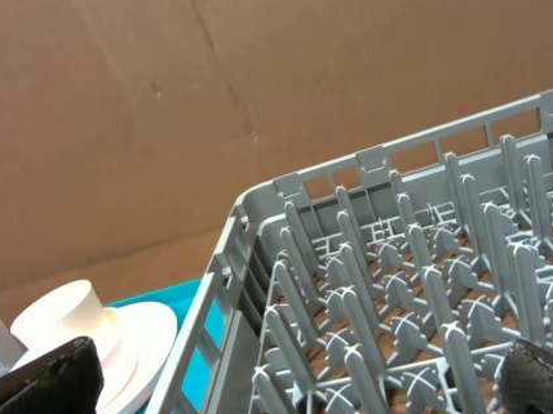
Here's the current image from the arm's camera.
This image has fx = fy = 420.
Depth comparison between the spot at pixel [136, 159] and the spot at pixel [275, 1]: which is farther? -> The spot at pixel [136, 159].
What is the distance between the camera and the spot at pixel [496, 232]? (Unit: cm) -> 30.9 cm.
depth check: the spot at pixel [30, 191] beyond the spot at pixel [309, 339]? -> Yes.
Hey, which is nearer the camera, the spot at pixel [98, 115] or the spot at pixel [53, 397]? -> The spot at pixel [53, 397].
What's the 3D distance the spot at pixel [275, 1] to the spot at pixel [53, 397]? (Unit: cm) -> 52.5 cm.
